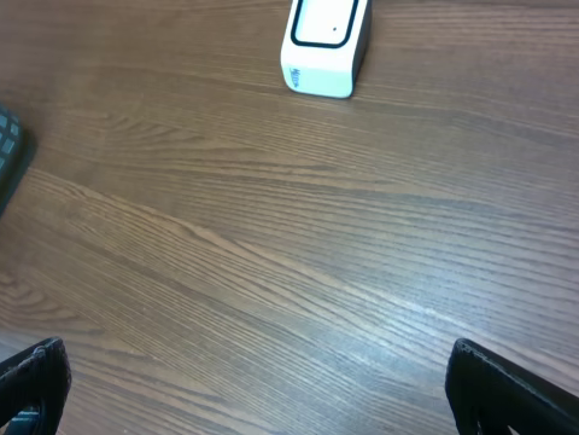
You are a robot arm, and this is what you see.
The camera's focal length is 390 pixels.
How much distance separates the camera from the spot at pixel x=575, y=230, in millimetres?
Looks like 386 millimetres.
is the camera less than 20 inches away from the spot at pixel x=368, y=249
yes
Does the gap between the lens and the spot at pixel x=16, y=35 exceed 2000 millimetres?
no
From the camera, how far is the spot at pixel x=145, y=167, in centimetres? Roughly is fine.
Roughly 54 centimetres.
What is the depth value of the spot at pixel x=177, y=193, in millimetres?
Roughly 509 millimetres from the viewpoint.
